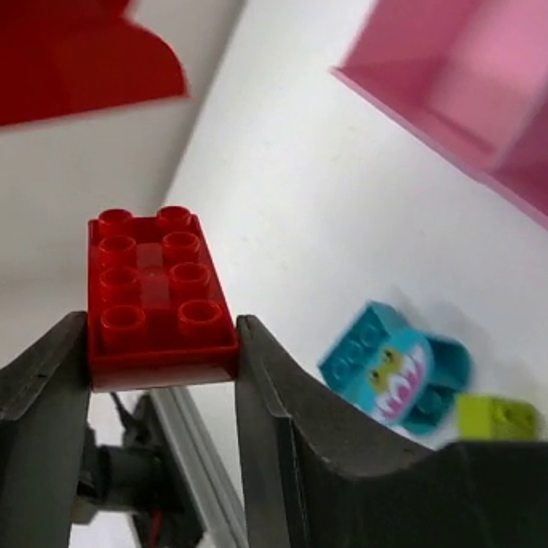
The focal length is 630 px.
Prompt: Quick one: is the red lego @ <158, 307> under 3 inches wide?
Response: Yes

